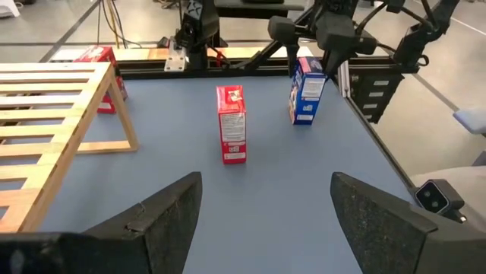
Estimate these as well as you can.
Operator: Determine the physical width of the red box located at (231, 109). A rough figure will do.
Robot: Probably around 0.04m.
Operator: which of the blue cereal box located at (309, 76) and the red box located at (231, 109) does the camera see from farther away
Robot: The blue cereal box sits farther back.
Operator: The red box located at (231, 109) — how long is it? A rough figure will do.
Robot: About 0.13m.
